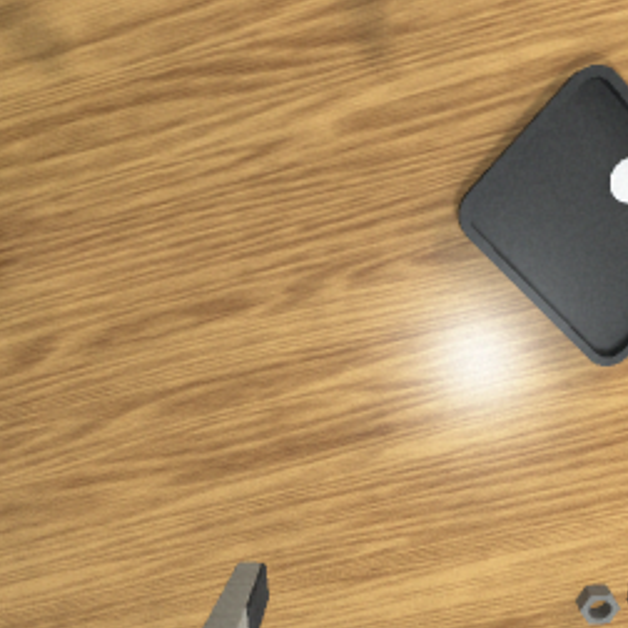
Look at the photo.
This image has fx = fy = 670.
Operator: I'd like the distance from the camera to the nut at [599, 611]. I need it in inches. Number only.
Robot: 17.4
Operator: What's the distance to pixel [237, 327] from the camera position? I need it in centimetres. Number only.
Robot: 42.9
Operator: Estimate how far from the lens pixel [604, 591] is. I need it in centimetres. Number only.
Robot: 43.3
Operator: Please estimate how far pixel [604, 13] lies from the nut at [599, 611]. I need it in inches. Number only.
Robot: 15.0
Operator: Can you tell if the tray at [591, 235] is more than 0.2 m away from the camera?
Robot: Yes
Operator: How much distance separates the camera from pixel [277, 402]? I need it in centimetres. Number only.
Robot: 43.7
